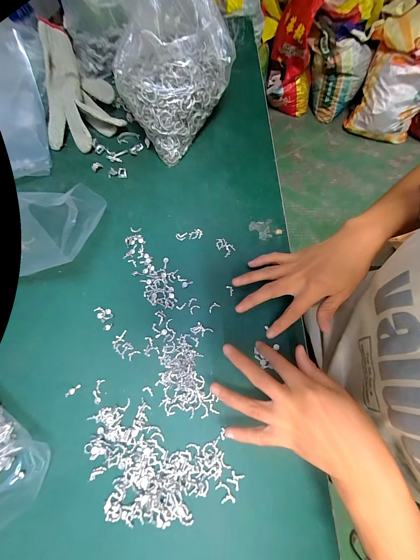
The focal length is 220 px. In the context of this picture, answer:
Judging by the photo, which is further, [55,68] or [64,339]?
[55,68]

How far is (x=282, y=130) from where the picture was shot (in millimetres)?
1349

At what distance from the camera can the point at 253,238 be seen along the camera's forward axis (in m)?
0.30

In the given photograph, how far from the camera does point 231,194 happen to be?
0.32m

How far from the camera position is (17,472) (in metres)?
0.23

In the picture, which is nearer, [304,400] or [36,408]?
[304,400]

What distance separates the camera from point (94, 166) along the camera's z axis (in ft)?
1.10

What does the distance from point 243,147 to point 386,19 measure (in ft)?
4.93

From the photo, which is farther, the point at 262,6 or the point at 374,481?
the point at 262,6

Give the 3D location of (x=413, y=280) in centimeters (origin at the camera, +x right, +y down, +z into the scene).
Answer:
(16.9, 0.1, 18.0)

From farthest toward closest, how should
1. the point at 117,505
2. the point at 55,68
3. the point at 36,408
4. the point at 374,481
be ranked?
the point at 55,68
the point at 36,408
the point at 117,505
the point at 374,481

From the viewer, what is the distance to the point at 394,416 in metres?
0.18

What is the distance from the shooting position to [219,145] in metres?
0.35

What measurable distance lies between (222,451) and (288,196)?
1217mm

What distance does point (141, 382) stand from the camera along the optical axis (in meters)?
0.26

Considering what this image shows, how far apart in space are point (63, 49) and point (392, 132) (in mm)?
1645

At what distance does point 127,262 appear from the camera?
0.972 ft

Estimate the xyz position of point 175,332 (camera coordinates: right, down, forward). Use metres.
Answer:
(-0.044, 0.066, 0.271)

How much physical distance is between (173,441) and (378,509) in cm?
18.5

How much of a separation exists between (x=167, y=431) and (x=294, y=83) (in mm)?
1774

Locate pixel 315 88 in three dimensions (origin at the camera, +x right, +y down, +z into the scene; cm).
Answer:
(63.3, -115.3, 130.4)

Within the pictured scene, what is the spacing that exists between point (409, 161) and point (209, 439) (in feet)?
5.78

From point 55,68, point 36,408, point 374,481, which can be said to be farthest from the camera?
point 55,68
